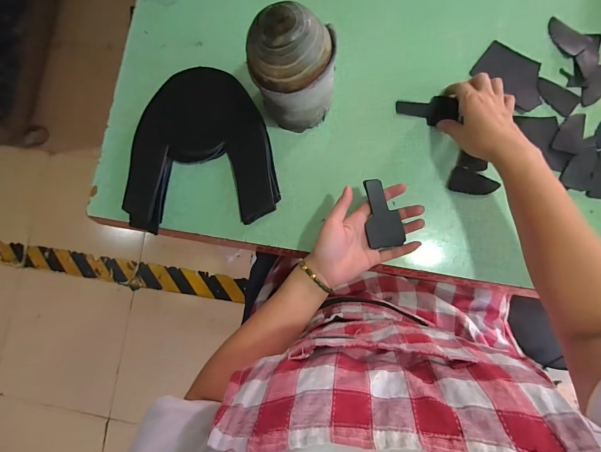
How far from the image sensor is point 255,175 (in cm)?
46.6

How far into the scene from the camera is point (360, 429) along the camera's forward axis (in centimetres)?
19.2

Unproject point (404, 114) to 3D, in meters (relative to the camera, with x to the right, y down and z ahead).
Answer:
(0.158, -0.170, 0.468)

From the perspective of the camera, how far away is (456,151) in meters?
0.451

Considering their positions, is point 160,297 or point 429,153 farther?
point 160,297

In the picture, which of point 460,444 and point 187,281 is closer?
point 460,444

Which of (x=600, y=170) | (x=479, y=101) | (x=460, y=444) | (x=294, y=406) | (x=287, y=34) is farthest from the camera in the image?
(x=600, y=170)

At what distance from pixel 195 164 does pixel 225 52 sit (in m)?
0.200

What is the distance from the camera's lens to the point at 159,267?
4.058 ft

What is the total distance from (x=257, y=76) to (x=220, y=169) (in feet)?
0.541

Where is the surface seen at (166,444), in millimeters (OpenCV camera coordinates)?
(-114, 185, 261)

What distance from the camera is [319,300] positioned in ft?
1.308

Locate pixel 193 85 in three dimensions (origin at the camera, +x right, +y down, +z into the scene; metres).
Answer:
(-0.163, -0.215, 0.470)

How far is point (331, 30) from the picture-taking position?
1.182ft

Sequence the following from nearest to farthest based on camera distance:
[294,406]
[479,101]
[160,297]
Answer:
[294,406]
[479,101]
[160,297]

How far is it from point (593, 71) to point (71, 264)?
1.615m

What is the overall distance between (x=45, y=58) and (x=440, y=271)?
1693mm

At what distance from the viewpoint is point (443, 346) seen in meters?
0.274

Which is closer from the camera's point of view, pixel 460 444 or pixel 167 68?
pixel 460 444

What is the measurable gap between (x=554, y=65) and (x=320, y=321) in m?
0.505

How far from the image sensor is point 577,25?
0.460m

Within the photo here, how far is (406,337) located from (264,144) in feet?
1.071

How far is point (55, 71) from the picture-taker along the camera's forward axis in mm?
1312
